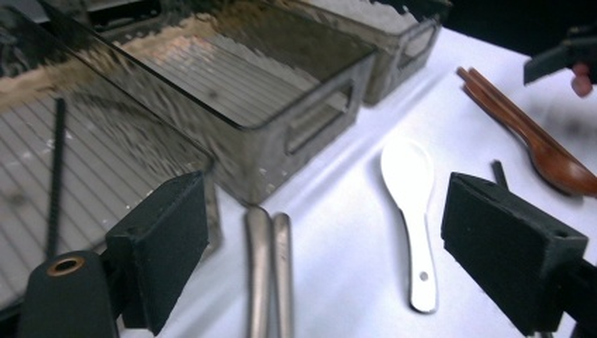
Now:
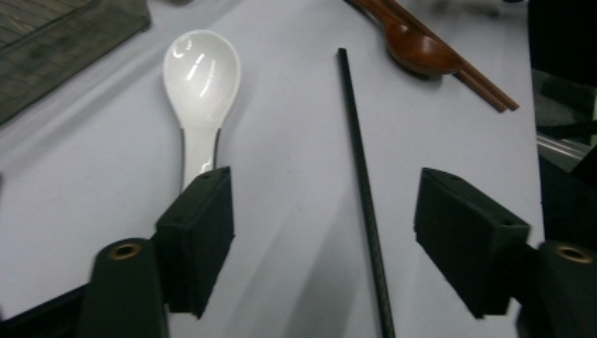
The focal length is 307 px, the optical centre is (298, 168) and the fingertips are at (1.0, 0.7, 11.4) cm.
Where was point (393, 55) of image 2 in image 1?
[539, 171]
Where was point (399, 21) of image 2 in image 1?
[543, 144]
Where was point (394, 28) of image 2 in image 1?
[540, 149]
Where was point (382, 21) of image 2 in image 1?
[527, 141]
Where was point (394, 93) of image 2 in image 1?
[542, 203]
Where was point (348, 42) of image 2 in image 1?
[499, 154]
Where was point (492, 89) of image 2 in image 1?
out of view
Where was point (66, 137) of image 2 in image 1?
[319, 198]
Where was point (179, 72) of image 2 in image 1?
[393, 165]
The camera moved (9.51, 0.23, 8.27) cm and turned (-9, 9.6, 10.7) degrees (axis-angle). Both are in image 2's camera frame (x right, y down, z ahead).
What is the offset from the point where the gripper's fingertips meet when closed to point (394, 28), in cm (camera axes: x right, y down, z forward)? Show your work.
In image 1: (540, 149)
Lens distortion: small
With the camera's turn undone = (540, 149) rotated by (9, -9.6, -10.7) degrees = (461, 67)
Disparity in x = 461 - 394 = 67 px
Pixels from centre = 461 - 298 = 163 px
Depth = (focal length · move right - pixels from centre · move ahead) / disparity = (307 · 9.51 - 163 · 8.27) / 67 = (2919.57 - 1348.01) / 67 = 1571.56 / 67 = 23.5 cm
Right of the camera ≈ 7.4 cm
Down from the camera ≈ -10.8 cm
From the fingertips = (right, down, depth) - fingertips = (7.4, -10.8, 23.5) - (1.0, 0.7, 11.4) = (6.4, -11.5, 12.1) cm
Between the fingers? no
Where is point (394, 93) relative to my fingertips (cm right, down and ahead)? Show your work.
In image 1: (542, 203)
Lens distortion: small
With the camera's turn undone = (542, 203) rotated by (9, -9.6, -10.7) degrees = (466, 117)
Disparity in x = 466 - 394 = 72 px
Pixels from centre = 466 - 298 = 168 px
Depth = (focal length · move right - pixels from centre · move ahead) / disparity = (307 · 9.51 - 168 · 8.27) / 72 = (2919.57 - 1389.36) / 72 = 1530.21 / 72 = 21.3 cm
Right of the camera = (x - centre x) · depth / focal length = (394 - 298) · 21.3 / 307 = 6.7 cm
Down from the camera = (y - centre y) · depth / focal length = (93 - 168) · 21.3 / 307 = -5.2 cm
From the fingertips = (right, down, depth) - fingertips = (6.7, -5.2, 21.3) - (1.0, 0.7, 11.4) = (5.7, -5.9, 9.9) cm
Between the fingers? no
